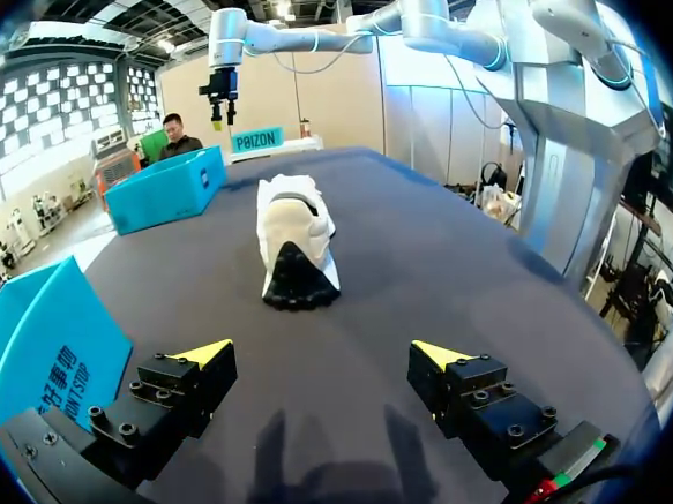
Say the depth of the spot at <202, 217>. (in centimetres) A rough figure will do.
54 cm.
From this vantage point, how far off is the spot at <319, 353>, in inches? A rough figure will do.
Around 9 in.
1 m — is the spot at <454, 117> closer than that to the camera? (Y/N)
N
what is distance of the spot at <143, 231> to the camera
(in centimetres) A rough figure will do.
Roughly 51 cm.
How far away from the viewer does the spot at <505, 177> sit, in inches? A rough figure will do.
Maybe 85 in.
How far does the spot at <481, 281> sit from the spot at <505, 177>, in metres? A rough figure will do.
That's roughly 2.68 m.
